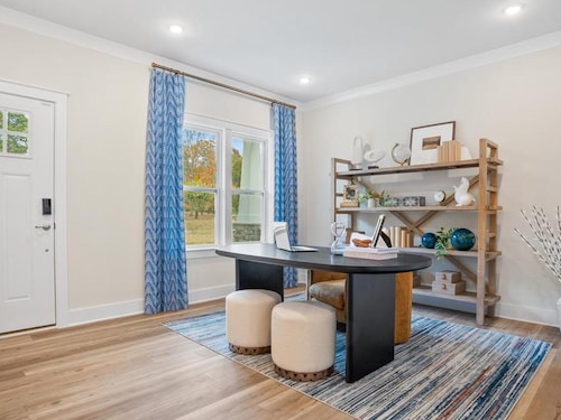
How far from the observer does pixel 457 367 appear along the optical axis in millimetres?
2459

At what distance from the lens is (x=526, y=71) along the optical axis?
359 centimetres

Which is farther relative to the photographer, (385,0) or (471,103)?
(471,103)

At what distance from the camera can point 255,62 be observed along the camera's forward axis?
407 cm

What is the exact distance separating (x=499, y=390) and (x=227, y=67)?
390 centimetres

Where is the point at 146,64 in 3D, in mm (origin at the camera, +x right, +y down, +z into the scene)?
(-1413, -1534, 3856)

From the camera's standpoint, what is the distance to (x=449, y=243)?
3.79 meters

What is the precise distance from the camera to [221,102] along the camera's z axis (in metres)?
4.57

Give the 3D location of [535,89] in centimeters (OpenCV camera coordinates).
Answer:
(244, -116, 353)

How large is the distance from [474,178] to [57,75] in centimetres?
414

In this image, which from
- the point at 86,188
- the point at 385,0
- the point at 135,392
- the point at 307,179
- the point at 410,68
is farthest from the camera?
the point at 307,179

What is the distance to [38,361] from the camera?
2.54 meters

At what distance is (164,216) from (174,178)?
436 mm

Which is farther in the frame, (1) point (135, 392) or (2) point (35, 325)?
(2) point (35, 325)

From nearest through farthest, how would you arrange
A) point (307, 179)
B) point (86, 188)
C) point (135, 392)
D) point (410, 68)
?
1. point (135, 392)
2. point (86, 188)
3. point (410, 68)
4. point (307, 179)

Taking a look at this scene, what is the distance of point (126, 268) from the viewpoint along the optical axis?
3693 mm

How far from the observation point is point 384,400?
6.63 feet

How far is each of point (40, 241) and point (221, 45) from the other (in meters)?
2.50

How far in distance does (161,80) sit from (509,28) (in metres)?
3.38

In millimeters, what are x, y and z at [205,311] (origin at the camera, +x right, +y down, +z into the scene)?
(-794, 1086, 3848)

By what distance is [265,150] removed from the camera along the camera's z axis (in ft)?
16.9

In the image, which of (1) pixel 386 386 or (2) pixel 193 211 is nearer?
(1) pixel 386 386

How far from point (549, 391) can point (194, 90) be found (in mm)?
4184
